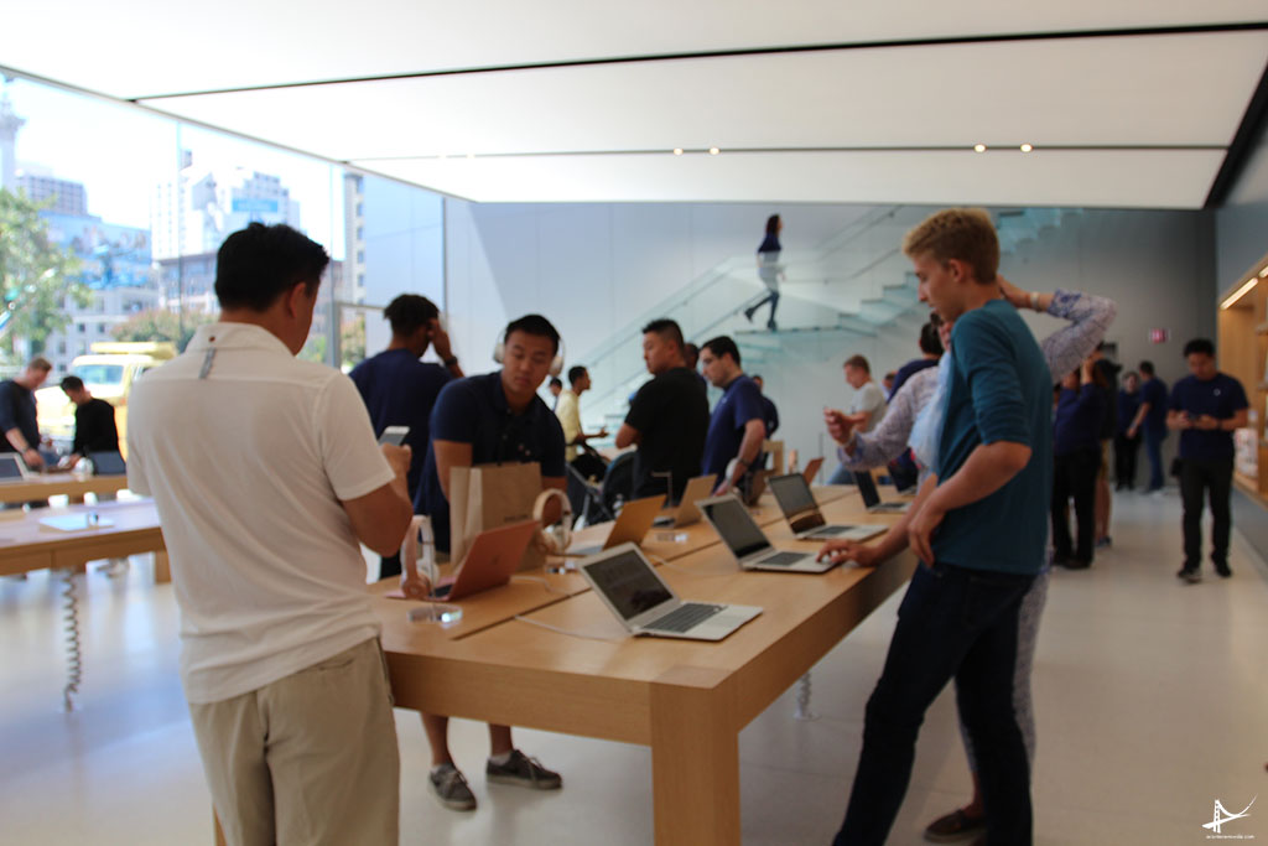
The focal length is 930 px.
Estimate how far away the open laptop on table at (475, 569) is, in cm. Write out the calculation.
Edges: (401, 583), (538, 533)
True size ≈ 35.3 cm
Size in pixels = √((538 − 401)² + (583 − 533)²) = 146 px
Depth = focal length × true size / size in pixels = 930 × 35.3 / 146 = 224.9 cm
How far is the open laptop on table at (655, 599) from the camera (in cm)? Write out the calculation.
Edges: (582, 562), (730, 636)
True size ≈ 35.1 cm
Size in pixels = √((730 − 582)² + (636 − 562)²) = 165 px
Depth = focal length × true size / size in pixels = 930 × 35.1 / 165 = 197.8 cm
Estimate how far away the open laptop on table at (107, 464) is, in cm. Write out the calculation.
Edges: (90, 462), (125, 462)
True size ≈ 22.8 cm
Size in pixels = 125 − 90 = 35 px
Depth = focal length × true size / size in pixels = 930 × 22.8 / 35 = 605.8 cm
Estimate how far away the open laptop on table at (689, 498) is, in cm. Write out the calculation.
Edges: (715, 475), (668, 526)
True size ≈ 25.8 cm
Size in pixels = √((715 − 668)² + (526 − 475)²) = 69 px
Depth = focal length × true size / size in pixels = 930 × 25.8 / 69 = 347.7 cm
